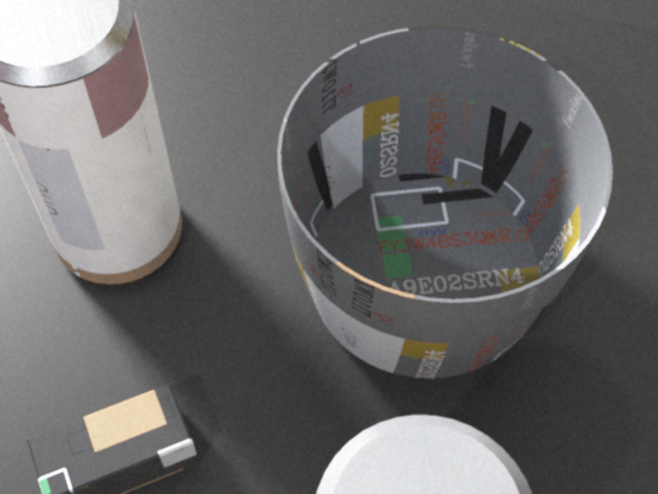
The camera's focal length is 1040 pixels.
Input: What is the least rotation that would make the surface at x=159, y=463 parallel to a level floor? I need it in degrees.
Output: 90 degrees
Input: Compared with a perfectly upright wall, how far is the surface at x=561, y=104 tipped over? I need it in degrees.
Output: 3 degrees
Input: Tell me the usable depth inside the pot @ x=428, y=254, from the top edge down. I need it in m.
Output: 0.081 m
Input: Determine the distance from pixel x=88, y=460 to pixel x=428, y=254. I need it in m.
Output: 0.157 m
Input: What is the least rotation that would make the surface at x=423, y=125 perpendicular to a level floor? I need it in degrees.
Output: 8 degrees
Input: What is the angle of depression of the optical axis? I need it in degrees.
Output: 60 degrees
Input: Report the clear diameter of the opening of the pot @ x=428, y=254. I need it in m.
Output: 0.111 m
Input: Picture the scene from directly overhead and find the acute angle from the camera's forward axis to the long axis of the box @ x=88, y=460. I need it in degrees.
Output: 66 degrees
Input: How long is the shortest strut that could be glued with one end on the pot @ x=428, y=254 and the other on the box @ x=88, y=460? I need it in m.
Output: 0.061 m
